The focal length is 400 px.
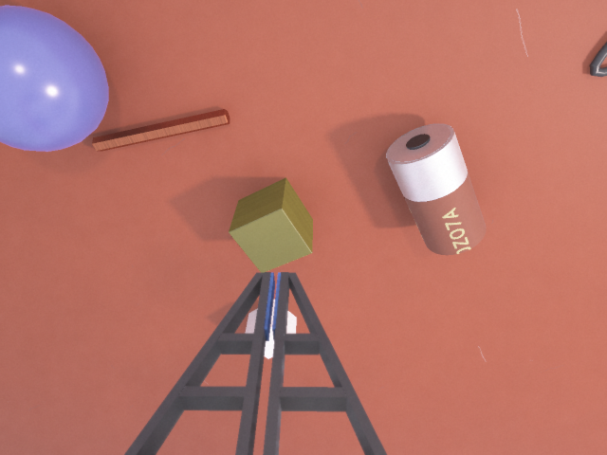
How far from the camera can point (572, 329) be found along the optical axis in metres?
0.286

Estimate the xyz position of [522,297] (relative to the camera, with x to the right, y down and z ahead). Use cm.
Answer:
(14.9, 4.7, 26.9)

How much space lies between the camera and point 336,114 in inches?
7.84

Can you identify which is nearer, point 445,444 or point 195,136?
point 195,136

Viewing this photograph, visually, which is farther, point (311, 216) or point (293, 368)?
point (293, 368)

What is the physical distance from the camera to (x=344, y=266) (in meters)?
0.258

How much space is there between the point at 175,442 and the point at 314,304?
0.815ft

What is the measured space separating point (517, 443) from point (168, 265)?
369 millimetres

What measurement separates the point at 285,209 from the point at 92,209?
124mm

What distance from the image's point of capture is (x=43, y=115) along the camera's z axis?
15.0 centimetres

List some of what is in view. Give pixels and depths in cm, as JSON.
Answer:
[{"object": "block", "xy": [272, 227], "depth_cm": 20.2}, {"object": "ball", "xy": [47, 81], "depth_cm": 14.7}, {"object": "battery", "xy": [437, 189], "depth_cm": 18.5}]

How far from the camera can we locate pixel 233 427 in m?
0.384

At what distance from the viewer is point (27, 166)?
22.2 cm

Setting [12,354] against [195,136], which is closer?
[195,136]

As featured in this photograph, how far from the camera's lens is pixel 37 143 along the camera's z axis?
16.0 centimetres

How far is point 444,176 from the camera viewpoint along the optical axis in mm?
182

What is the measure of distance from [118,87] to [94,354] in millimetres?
229

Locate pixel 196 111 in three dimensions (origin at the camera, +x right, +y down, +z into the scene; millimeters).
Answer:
(-54, -59, 201)
